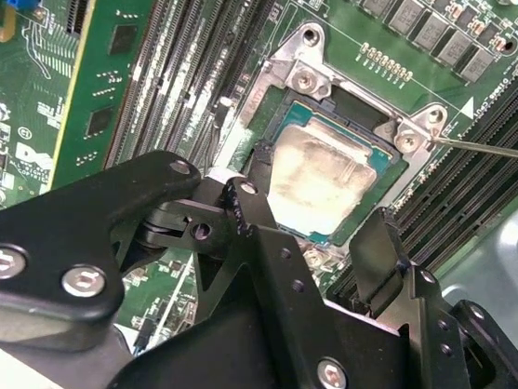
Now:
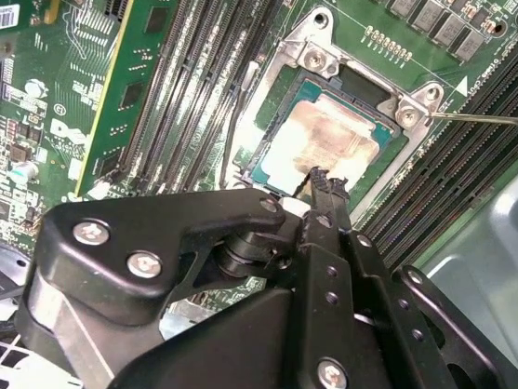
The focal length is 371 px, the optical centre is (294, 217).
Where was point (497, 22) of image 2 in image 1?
[507, 39]
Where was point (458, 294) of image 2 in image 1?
hidden
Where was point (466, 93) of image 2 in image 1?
[472, 115]
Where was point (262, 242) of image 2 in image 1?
moved
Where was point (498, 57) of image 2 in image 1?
[507, 76]
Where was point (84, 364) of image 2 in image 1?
on the gripper
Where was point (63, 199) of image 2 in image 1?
hidden
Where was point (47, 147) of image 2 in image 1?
[14, 172]
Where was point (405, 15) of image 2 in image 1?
[405, 31]
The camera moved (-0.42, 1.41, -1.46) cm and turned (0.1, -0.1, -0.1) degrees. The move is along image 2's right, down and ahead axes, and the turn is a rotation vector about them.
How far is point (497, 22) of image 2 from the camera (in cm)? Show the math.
In image 1: (507, 39)
Lens distortion: small
Without the rotation = (507, 39) rotated by (-0.1, 0.1, 0.1) degrees = (508, 40)
Shift in y = 40 - 22 = 18 px
Pixels from centre = 40 - 217 = -177 px
Depth = (focal length × move down - pixels from centre × move ahead) / shift = (371 × 1.41 - (-177) × (-1.46)) / 18 = (523.11 - 258.42) / 18 = 264.69 / 18 = 14.7 cm
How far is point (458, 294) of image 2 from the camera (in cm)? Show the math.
In image 1: hidden, so can't triangulate
Estimated depth ≈ 18.4 cm
